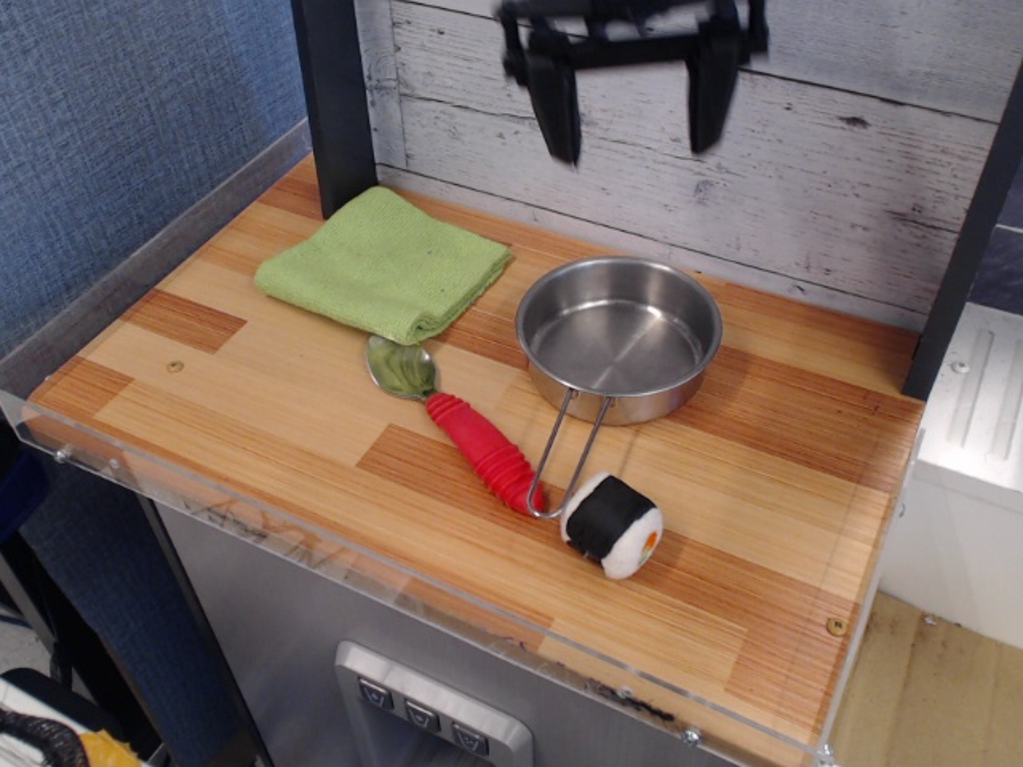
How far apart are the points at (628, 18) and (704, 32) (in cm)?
3.6
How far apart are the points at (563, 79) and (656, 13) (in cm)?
4.2
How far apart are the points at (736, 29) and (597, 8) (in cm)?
5.4
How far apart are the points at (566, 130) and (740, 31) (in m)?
0.076
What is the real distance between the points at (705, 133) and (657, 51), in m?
0.038
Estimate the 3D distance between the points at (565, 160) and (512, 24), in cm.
5.9
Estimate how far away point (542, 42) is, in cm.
37.3
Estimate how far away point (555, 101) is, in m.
0.382
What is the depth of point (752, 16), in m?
0.363
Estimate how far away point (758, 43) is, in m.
0.369
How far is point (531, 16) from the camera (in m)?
0.364
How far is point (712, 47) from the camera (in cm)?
36.2
